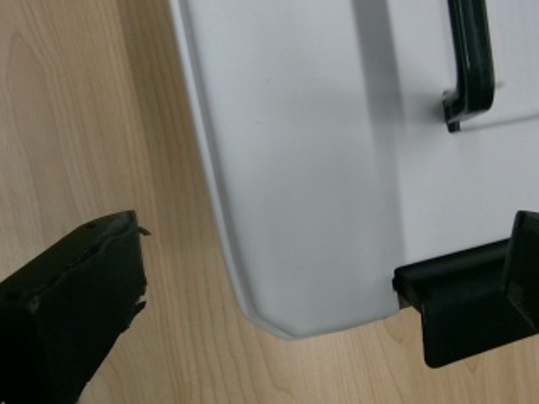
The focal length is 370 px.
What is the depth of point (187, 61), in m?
0.114
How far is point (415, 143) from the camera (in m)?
0.128
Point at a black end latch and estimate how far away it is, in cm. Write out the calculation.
Position in the image: (453, 307)
Edges: (449, 255), (476, 352)
Span in pixels = √((476 - 449)² + (352 - 255)²) = 101 px
Real span ≈ 3.6 cm
Distance from the camera = focal length × real span / span in pixels = 370 × 3.6 / 101 = 13.2 cm
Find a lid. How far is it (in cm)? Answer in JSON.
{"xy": [315, 127], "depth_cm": 12.0}
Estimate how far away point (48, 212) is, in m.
0.235
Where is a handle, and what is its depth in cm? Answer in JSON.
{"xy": [470, 59], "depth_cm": 10.7}
